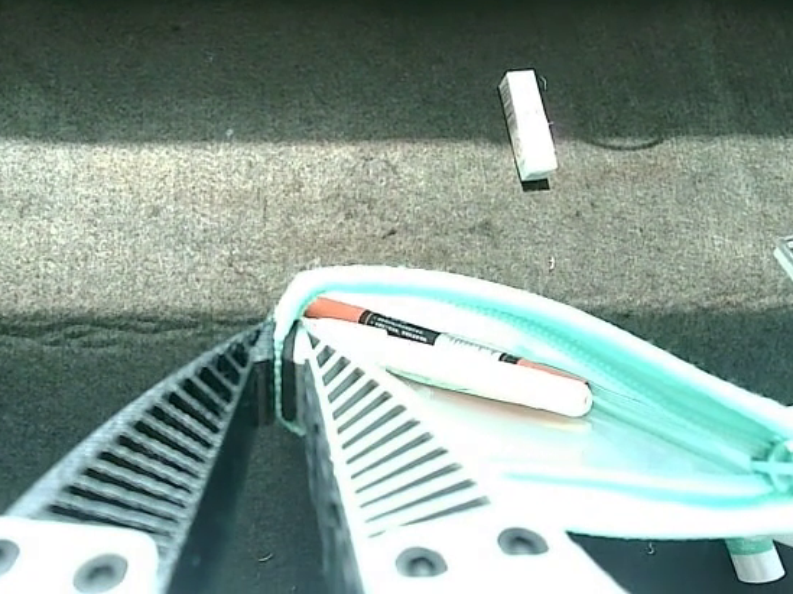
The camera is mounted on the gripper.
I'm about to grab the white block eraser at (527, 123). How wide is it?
Approx. 2.0 cm.
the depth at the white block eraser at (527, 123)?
Approx. 33.7 cm.
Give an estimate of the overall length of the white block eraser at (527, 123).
Approx. 5.9 cm.
